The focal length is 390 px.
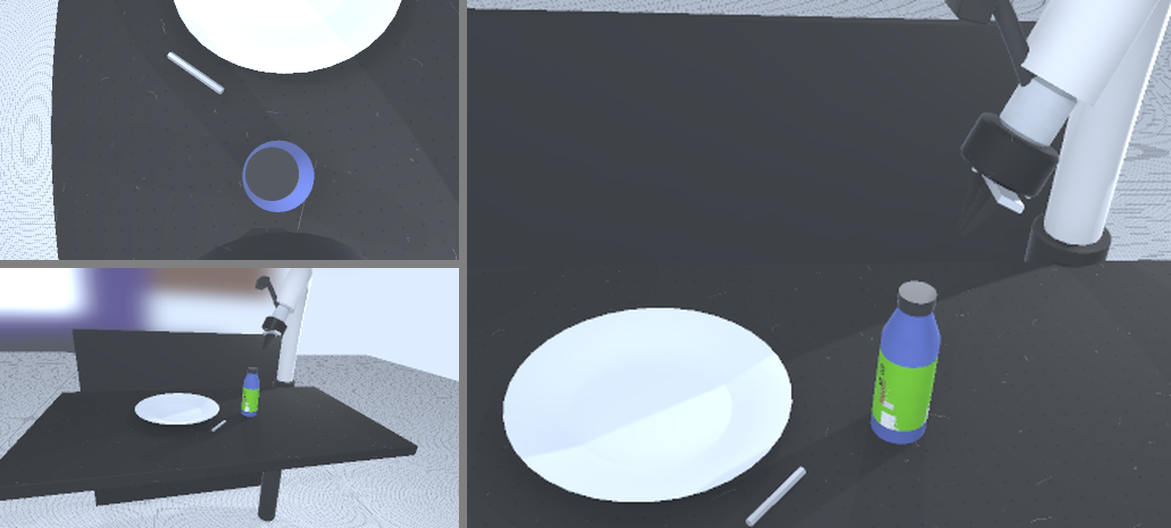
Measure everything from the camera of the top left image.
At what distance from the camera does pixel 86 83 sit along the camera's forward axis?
1.346ft

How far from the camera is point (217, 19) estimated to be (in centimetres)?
37.7

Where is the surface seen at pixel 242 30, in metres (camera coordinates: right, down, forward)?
(0.012, -0.096, 0.372)

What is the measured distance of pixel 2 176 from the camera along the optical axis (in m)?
1.24

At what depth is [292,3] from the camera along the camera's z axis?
37.2 cm

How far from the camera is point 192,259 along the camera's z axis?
14.13 inches

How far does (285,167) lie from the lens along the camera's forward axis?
213mm

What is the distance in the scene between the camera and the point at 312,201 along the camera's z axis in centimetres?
34.5

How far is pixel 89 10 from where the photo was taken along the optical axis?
1.395 ft

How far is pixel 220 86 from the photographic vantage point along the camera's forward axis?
0.37 m
